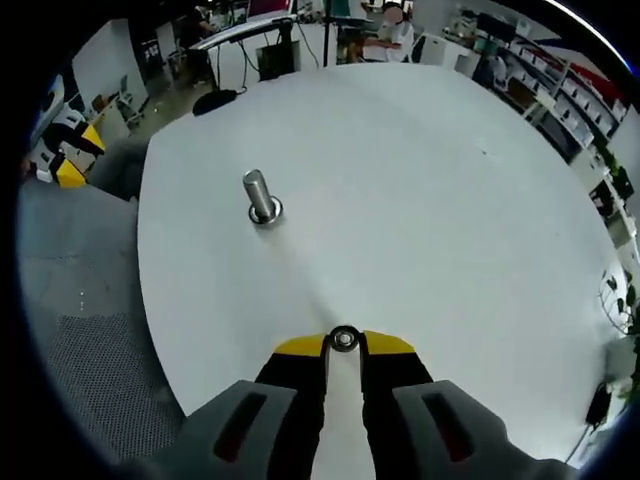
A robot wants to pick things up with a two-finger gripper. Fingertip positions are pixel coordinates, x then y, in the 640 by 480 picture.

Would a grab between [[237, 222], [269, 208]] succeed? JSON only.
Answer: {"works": false, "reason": "slips"}

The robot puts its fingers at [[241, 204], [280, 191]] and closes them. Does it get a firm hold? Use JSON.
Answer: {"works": true}

